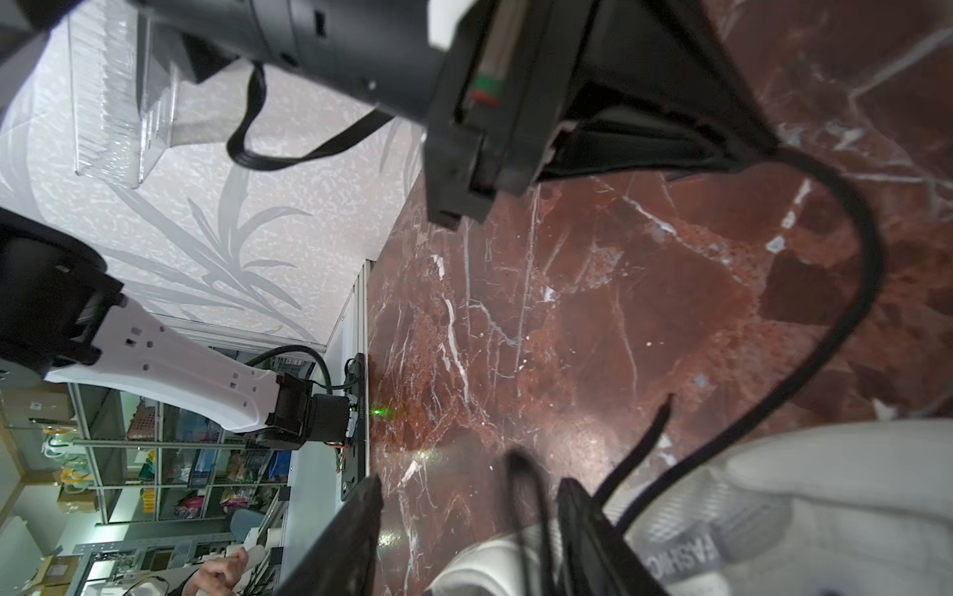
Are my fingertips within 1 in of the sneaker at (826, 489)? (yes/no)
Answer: no
